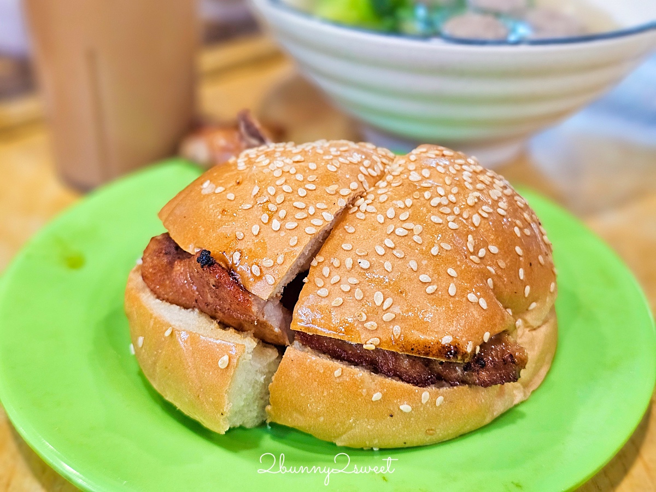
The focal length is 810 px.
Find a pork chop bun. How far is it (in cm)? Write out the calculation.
Location: (345, 295)
Endpoints: (126, 295), (552, 295)
Size in the image = 552 − 126 = 426 px
Actual size ≈ 11.0 cm
Distance from the camera = focal length × actual size ÷ size in the image = 810 × 11.0 ÷ 426 = 20.9 cm
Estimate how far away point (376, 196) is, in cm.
21.7
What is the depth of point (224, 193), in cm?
21.9
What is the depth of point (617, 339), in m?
0.232
